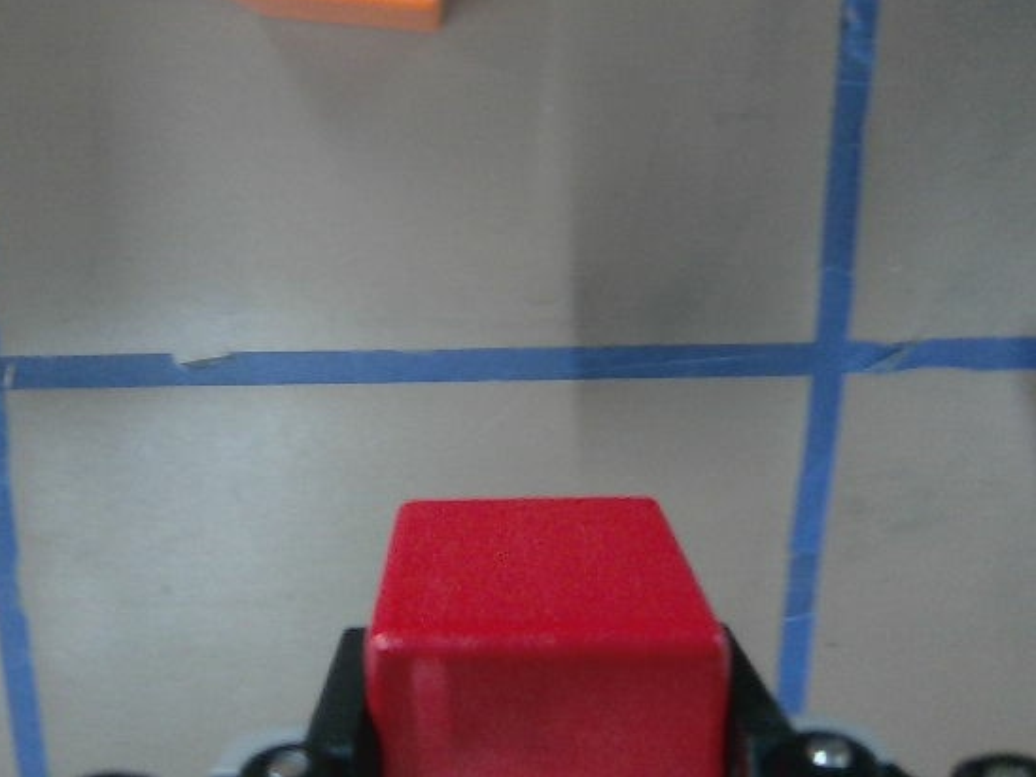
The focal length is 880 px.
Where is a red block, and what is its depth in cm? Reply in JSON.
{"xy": [549, 647], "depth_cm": 11.9}
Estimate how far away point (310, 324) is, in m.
0.253
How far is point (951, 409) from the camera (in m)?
0.263
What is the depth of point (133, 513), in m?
0.266
